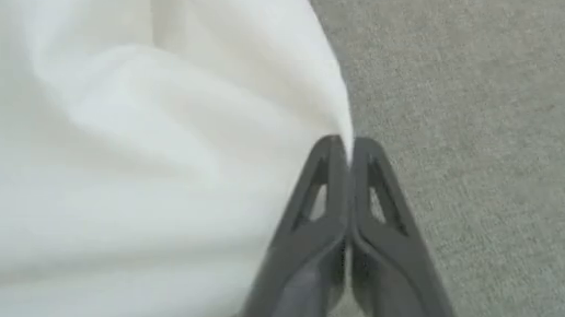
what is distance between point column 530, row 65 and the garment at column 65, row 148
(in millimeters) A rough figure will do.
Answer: 157 millimeters
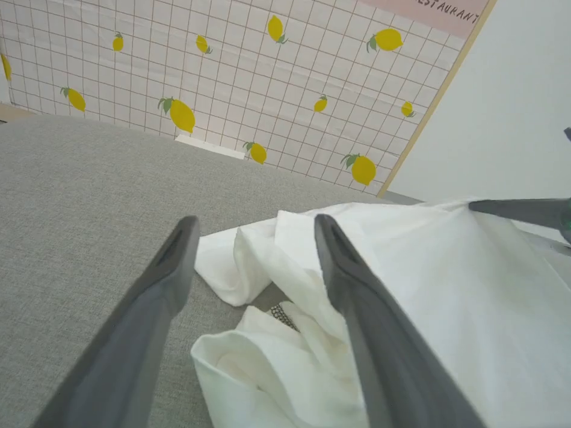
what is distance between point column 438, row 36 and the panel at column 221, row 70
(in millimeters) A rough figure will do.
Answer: 565 millimeters
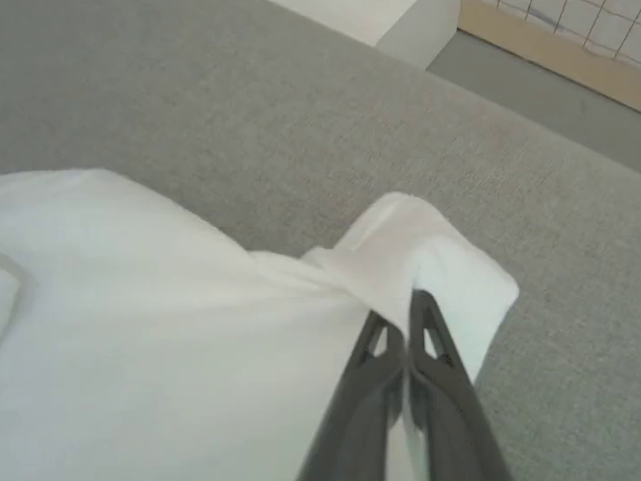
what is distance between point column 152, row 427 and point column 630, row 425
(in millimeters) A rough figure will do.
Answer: 163 millimeters
